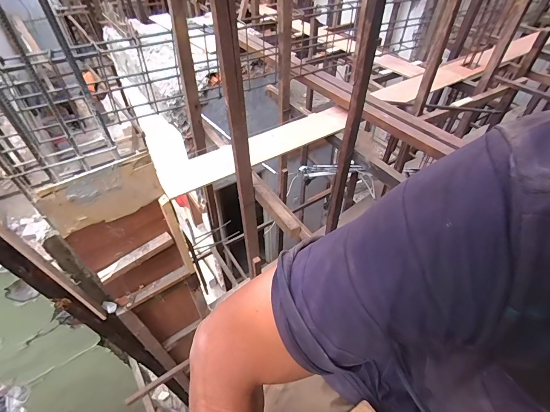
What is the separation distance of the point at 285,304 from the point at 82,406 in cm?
232.3

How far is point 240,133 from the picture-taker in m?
1.094

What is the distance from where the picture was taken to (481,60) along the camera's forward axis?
2.088 metres

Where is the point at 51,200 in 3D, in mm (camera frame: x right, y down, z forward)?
(-755, -19, 1017)

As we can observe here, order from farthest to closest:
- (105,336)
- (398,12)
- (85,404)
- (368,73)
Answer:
(398,12), (85,404), (105,336), (368,73)

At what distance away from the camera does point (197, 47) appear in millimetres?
2399

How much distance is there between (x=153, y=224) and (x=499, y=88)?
213.7 cm

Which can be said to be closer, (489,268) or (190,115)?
(489,268)

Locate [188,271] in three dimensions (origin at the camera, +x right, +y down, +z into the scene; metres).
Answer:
(-0.455, 0.345, 1.589)

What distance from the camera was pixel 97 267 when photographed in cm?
128.2

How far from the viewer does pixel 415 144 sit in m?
1.419

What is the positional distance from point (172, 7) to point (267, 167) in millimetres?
1225

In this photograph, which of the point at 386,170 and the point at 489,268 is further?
the point at 386,170

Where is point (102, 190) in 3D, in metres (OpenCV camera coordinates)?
(-0.634, -0.059, 1.112)

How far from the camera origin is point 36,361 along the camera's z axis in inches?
54.80

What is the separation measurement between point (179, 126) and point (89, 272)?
4.398 feet

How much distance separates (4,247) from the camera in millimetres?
958

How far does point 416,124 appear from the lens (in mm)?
1462

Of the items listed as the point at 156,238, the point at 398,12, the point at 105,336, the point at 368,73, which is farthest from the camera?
the point at 398,12

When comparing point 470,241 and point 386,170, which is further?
point 386,170

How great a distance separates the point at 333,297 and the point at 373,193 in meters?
2.436

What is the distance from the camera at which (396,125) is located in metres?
1.462

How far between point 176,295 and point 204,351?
1.575m
